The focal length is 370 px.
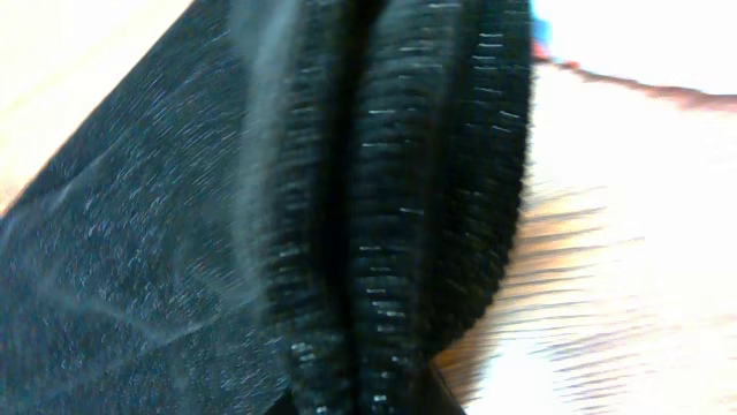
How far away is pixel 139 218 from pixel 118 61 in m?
0.12

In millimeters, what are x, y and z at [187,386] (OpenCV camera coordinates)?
(-125, 127, 260)

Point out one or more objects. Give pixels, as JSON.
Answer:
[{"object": "ribbed folds", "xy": [380, 208]}]

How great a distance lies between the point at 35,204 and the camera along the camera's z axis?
1.044 feet

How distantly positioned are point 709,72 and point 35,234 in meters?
0.46

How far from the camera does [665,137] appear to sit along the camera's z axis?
0.562ft

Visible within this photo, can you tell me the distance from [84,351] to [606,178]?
0.39m

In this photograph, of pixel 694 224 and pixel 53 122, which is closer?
pixel 694 224

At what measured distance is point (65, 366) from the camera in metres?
0.31

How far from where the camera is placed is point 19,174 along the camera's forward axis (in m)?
0.33

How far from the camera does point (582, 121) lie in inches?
7.18

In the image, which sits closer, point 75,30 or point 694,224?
point 694,224

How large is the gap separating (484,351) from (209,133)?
0.702 feet

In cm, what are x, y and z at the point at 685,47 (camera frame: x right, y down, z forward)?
(12.2, -6.0, 14.1)

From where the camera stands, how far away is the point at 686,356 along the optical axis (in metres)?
0.17

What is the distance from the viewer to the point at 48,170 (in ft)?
1.02

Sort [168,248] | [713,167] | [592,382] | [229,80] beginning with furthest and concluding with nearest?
[168,248], [229,80], [592,382], [713,167]

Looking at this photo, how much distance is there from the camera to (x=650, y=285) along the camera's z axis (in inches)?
6.98
